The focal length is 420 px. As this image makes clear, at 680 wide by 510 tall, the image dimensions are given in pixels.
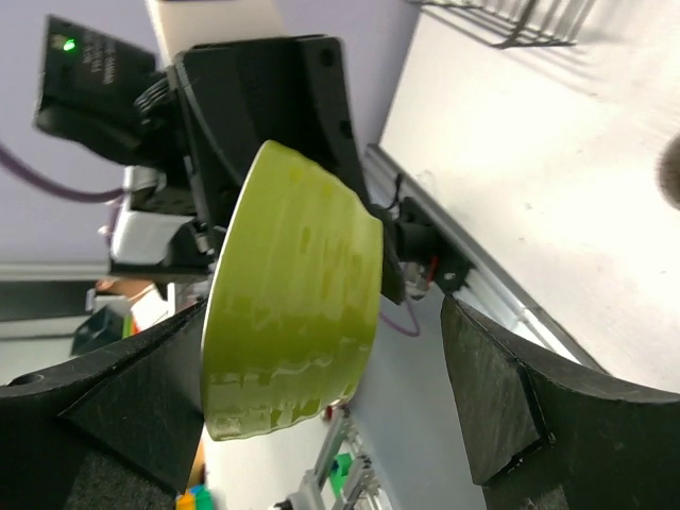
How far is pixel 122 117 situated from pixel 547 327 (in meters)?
0.45

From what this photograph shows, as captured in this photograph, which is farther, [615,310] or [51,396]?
[615,310]

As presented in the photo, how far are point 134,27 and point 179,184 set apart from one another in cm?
46.9

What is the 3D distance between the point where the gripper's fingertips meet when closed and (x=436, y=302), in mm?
528

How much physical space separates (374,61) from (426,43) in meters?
0.11

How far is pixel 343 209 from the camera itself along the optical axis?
0.14 m

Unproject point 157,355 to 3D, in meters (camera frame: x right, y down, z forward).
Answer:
(-0.043, 0.023, 0.095)

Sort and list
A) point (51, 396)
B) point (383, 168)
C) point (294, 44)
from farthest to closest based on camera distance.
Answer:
point (383, 168)
point (294, 44)
point (51, 396)

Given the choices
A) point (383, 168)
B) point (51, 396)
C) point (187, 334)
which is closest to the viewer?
point (51, 396)

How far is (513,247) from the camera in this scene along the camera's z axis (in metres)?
0.52

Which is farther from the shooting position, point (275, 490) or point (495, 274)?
point (275, 490)

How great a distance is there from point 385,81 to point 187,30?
2.206 ft

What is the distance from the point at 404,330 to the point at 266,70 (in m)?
0.61

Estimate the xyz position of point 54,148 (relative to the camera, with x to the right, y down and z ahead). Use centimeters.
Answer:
(-47.4, -16.9, 66.8)

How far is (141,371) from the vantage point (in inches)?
3.45

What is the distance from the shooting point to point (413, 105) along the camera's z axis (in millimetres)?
725

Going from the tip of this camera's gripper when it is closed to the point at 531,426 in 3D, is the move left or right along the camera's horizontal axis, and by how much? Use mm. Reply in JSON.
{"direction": "right", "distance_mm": 38}

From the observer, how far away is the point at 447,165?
2.098ft

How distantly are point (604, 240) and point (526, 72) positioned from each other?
229mm

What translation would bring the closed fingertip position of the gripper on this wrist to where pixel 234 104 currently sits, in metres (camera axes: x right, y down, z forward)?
(-0.040, -0.077, 0.015)

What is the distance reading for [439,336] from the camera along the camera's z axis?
2.122 feet

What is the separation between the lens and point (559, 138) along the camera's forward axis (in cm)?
46.2

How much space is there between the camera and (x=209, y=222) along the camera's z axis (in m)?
0.20

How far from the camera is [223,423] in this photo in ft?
0.40

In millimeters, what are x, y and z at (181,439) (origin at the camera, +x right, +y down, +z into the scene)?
(-43, 48, 108)

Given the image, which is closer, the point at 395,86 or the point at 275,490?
the point at 395,86

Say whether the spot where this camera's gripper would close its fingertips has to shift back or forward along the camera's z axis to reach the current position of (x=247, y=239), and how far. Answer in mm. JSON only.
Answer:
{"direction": "back", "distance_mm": 36}
